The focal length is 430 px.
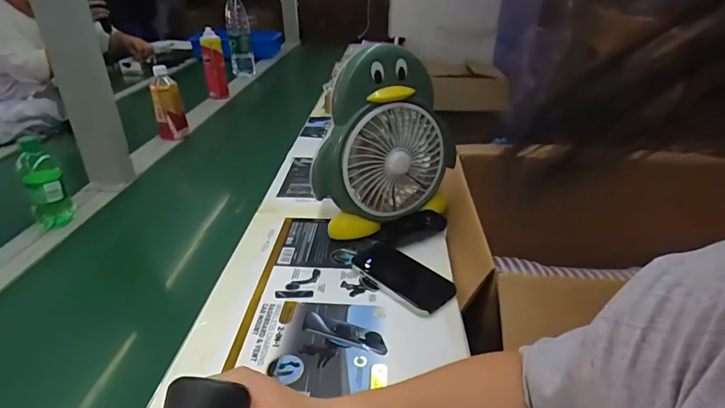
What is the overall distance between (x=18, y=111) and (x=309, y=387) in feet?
4.073

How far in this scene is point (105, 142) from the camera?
885 mm

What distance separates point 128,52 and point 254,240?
175.0cm

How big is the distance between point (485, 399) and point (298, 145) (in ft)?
2.655

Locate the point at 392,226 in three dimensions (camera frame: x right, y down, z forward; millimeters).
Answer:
(51, 38, 726)

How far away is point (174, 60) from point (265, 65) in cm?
48.6

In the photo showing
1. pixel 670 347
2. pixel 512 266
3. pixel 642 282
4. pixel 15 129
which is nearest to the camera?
pixel 670 347

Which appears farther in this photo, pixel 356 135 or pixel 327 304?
pixel 356 135

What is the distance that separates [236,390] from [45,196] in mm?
635

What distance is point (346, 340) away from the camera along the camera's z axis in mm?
529

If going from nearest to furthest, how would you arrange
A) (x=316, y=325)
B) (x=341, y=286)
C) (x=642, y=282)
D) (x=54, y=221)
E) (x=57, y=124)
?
1. (x=642, y=282)
2. (x=316, y=325)
3. (x=341, y=286)
4. (x=54, y=221)
5. (x=57, y=124)

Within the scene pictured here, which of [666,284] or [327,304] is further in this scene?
[327,304]

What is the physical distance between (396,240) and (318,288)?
6.00 inches

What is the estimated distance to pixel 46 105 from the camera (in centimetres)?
128.2

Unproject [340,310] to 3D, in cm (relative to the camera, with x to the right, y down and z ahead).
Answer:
(-3.0, 14.1, 57.8)

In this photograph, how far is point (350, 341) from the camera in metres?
0.527

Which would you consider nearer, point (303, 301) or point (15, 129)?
point (303, 301)

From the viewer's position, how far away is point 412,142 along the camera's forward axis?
0.702 meters

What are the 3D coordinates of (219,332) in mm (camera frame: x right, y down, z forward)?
(-183, 165, 558)

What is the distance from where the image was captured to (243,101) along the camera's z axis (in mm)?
2014

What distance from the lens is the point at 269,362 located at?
503 millimetres

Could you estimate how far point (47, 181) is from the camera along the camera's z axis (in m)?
0.737

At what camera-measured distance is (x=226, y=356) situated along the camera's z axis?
0.535 m
